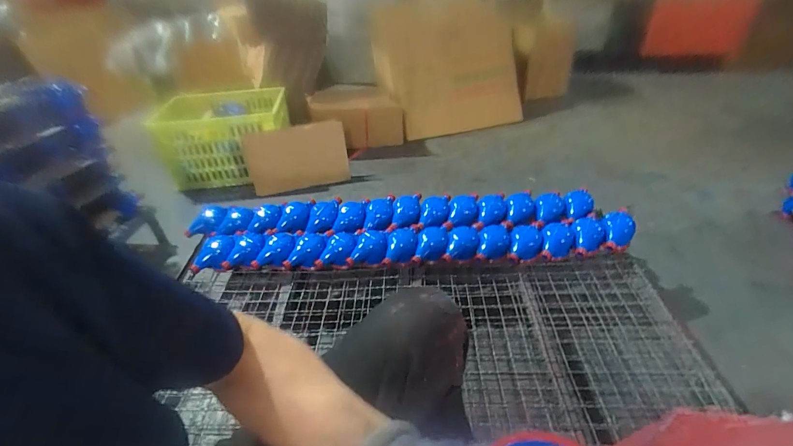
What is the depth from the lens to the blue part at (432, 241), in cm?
105.3
